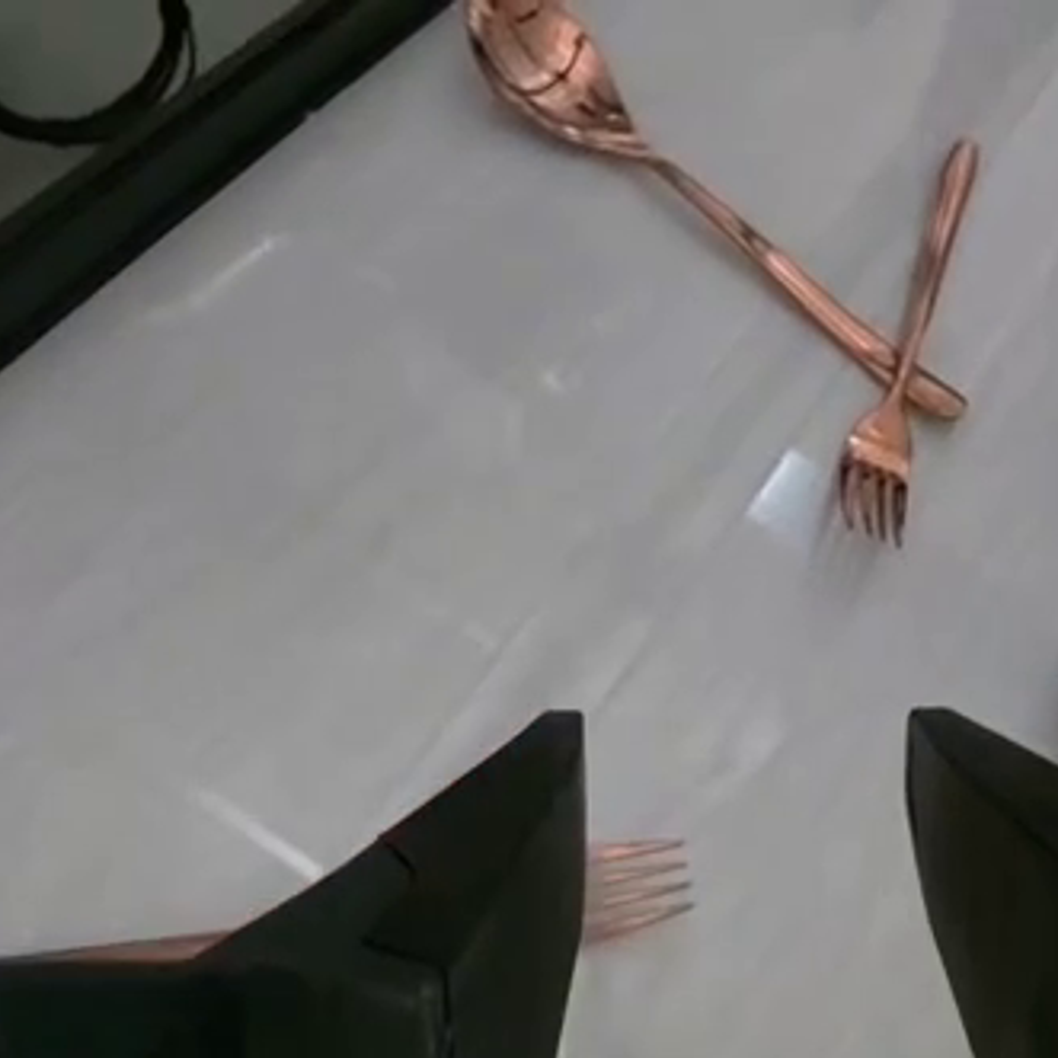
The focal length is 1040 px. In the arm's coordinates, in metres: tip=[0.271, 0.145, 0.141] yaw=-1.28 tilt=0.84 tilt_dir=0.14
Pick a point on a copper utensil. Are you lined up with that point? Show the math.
Copper utensil: at (637, 883)
Where the gripper would land if lowered vertically: (601, 959)
Error right in the picture ≈ 0.008 m
Error up in the picture ≈ 0.017 m
Picture right, in the arm's axes = (cos(yaw), sin(yaw)) = (cos(-1.28), sin(-1.28)) = (0.287, -0.958)
Picture up, in the arm's axes = (-sin(yaw), cos(yaw)) = (0.958, 0.287)
Move = error right * picture right + error up * picture up = 0.008 * (0.287, -0.958) + 0.017 * (0.958, 0.287) = (0.019, -0.003) m
Goal = tip + move = (0.271, 0.145) + (0.019, -0.003) = (0.290, 0.142) m
Distance to move = sqrt(0.019^2 + (-0.003)^2) = 0.019 m
Lined up (within 0.02 m)? 0.019 < 0.02, so yes
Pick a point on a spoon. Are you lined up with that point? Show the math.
Spoon: at (544, 68)
Where the gripper would land if lowered vertically: (601, 959)
Error right in the picture ≈ -0.030 m
Error up in the picture ≈ 0.265 m
Picture right, in the arm's axes = (cos(yaw), sin(yaw)) = (cos(-1.28), sin(-1.28)) = (0.287, -0.958)
Picture up, in the arm's axes = (-sin(yaw), cos(yaw)) = (0.958, 0.287)
Move = error right * picture right + error up * picture up = -0.030 * (0.287, -0.958) + 0.265 * (0.958, 0.287) = (0.245, 0.105) m
Goal = tip + move = (0.271, 0.145) + (0.245, 0.105) = (0.516, 0.250) m
Distance to move = sqrt(0.245^2 + 0.105^2) = 0.267 m
Lined up (within 0.02 m)? 0.267 >= 0.02, so no
